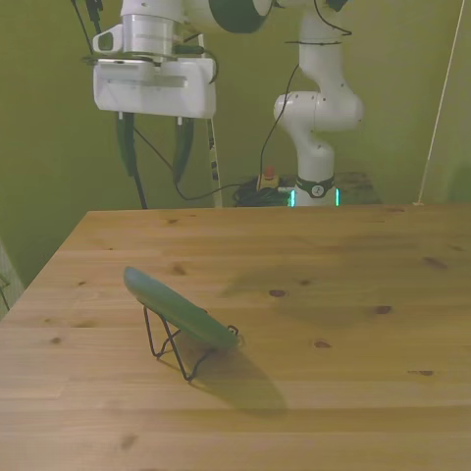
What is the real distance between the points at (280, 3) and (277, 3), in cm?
0.7
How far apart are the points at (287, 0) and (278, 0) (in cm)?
2.5
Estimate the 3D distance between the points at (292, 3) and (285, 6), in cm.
3.5
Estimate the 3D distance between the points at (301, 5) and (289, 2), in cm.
2.8
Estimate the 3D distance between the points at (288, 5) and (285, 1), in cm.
1.4
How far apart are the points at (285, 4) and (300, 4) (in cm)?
4.4
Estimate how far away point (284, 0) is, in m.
0.866
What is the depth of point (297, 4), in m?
0.859
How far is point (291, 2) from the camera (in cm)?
86.0
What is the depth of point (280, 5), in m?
0.892
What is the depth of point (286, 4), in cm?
87.7
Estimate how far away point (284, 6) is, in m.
0.893
